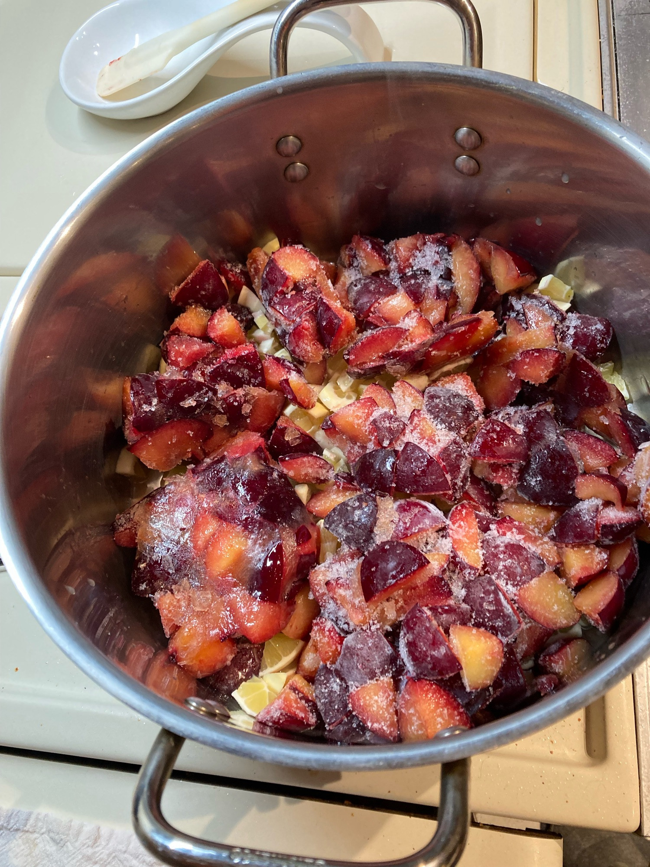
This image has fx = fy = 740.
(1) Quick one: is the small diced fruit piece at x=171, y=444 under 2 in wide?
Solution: Yes
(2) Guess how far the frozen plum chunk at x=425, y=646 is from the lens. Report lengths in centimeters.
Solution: 32.2
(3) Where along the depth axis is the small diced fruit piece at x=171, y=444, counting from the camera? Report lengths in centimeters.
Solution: 40.8
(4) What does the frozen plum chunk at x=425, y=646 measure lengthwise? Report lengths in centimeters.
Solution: 3.2
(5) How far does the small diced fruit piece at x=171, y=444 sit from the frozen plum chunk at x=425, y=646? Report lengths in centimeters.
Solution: 17.7
